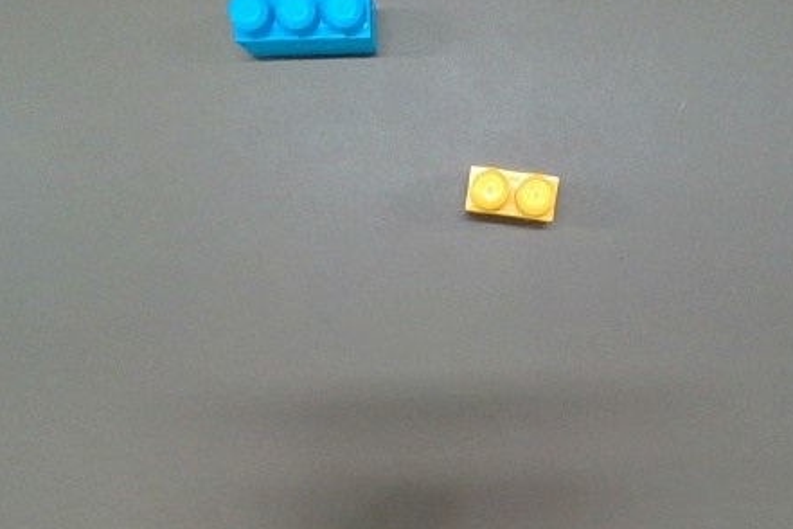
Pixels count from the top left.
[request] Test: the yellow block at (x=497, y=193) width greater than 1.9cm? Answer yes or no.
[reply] Yes.
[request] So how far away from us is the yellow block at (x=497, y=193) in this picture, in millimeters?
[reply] 474mm.
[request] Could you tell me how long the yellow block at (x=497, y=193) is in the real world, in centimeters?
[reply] 5.9cm.
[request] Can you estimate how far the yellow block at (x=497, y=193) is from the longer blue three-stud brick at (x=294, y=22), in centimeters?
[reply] 17.7cm.
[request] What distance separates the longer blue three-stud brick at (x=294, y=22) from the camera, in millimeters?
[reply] 462mm.
